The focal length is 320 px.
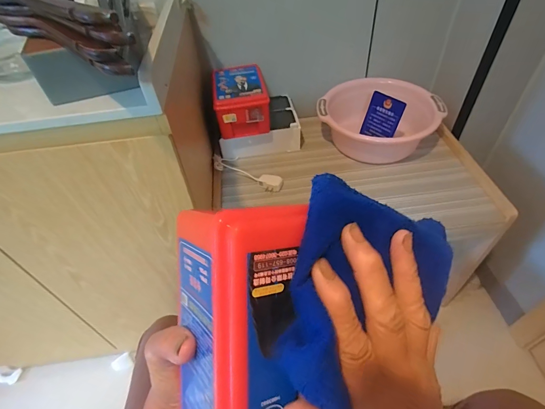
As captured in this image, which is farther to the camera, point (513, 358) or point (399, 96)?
point (513, 358)

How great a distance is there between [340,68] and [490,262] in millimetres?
795

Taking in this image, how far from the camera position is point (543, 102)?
78.0cm

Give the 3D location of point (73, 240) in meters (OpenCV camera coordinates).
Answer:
(-0.370, 0.067, 0.588)

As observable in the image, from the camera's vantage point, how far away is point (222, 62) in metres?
0.885

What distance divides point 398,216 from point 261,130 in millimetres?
681

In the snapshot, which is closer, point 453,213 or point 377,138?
point 453,213

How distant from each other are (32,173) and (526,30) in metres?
1.134

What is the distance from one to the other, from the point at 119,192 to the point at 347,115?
65.1cm

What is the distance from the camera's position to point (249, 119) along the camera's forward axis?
0.802m

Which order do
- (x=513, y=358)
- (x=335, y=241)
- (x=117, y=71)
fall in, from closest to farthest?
(x=335, y=241) < (x=117, y=71) < (x=513, y=358)

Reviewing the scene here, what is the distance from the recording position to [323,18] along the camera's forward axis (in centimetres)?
85.0

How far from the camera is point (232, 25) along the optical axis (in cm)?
82.5

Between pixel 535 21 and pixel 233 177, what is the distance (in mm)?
859

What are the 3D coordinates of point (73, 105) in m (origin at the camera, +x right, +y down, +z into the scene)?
(-0.274, -0.137, 0.435)

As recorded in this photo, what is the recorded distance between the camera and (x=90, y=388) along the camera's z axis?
938 millimetres

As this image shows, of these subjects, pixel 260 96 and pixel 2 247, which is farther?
pixel 260 96

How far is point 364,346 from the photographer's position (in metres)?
0.168

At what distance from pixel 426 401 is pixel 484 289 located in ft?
3.666

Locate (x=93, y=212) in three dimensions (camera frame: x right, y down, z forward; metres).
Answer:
(-0.305, 0.014, 0.538)

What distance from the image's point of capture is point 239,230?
16.1 centimetres

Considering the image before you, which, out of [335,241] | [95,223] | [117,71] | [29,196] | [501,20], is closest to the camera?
[335,241]

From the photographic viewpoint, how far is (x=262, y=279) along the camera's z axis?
16.6 centimetres
